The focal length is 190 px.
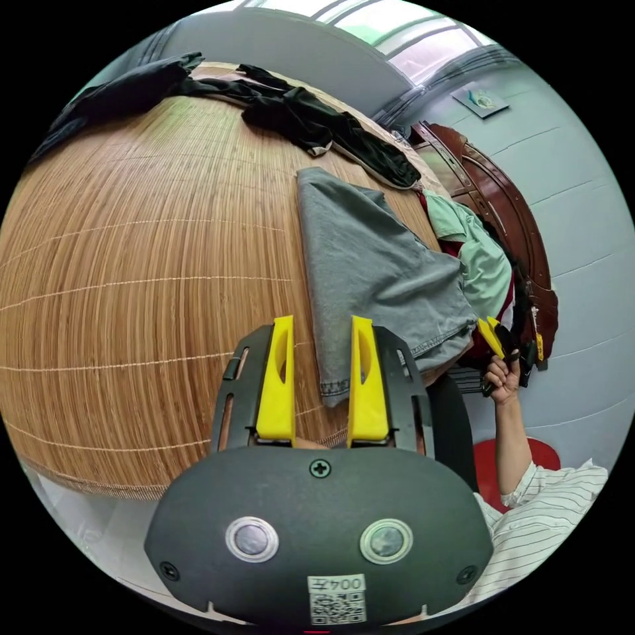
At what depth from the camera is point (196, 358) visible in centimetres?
15.1

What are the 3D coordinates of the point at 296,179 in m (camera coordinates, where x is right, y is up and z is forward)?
(-0.041, 0.270, 0.288)

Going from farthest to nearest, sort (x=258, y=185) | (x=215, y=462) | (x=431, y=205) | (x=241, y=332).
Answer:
(x=431, y=205), (x=258, y=185), (x=241, y=332), (x=215, y=462)

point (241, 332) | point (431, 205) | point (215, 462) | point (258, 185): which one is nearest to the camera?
point (215, 462)

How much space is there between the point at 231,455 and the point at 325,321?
0.18 m

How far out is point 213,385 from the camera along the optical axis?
15.4 cm

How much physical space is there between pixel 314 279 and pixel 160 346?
185 mm

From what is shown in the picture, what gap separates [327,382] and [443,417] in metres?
0.40

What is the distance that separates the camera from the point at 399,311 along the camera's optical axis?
31.3cm

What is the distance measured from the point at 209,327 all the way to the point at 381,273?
0.28 meters

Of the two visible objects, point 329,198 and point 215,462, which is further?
point 329,198

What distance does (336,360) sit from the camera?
8.25 inches

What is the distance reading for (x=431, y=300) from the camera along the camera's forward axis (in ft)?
1.29

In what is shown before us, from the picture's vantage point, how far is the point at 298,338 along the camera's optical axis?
21.6 centimetres

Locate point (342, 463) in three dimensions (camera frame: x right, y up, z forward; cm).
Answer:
(0.7, -4.2, 4.7)

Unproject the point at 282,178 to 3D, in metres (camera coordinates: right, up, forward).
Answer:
(-0.064, 0.256, 0.269)

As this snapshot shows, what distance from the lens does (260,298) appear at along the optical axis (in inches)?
7.92

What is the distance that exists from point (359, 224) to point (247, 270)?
0.22 metres

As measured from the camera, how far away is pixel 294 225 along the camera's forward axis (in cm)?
25.5

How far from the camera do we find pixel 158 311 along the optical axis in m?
0.14

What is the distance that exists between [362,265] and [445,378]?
402 mm

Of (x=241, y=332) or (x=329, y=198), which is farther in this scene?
(x=329, y=198)
